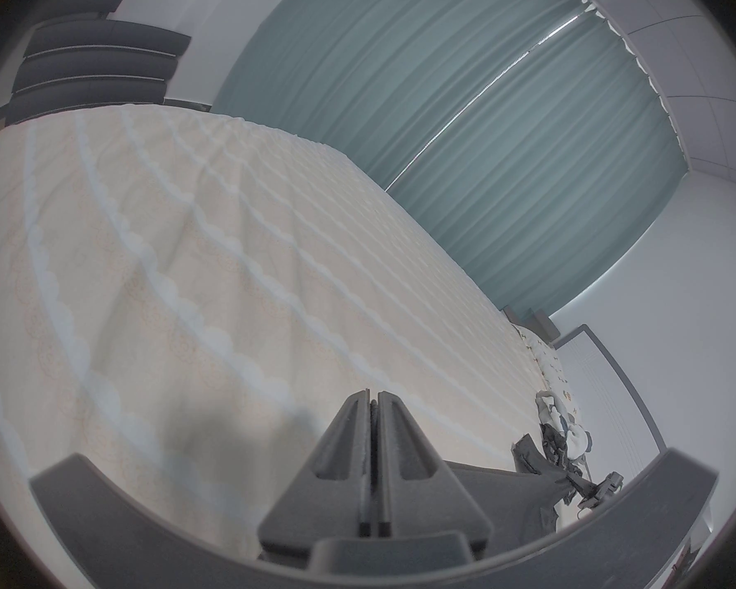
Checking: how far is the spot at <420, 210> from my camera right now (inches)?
53.7

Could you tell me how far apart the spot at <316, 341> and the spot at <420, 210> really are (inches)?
54.3

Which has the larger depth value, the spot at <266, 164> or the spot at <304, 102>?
spot at <304, 102>

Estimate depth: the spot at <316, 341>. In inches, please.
7.6

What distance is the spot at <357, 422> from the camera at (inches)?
2.9

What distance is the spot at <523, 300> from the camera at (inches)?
61.4

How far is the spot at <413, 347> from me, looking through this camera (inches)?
11.8

